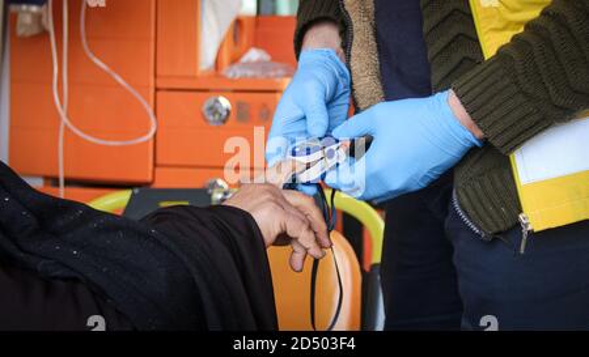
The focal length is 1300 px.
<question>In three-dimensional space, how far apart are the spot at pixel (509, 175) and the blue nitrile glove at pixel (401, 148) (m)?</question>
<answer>0.11</answer>
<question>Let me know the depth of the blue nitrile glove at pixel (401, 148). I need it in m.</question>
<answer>1.30</answer>
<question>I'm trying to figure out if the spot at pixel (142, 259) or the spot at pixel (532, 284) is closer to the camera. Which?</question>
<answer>spot at pixel (142, 259)</answer>
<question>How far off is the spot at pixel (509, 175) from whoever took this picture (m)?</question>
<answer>1.28</answer>
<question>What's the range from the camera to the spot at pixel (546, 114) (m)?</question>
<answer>1.24</answer>
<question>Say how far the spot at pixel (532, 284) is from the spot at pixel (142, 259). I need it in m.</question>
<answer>0.43</answer>
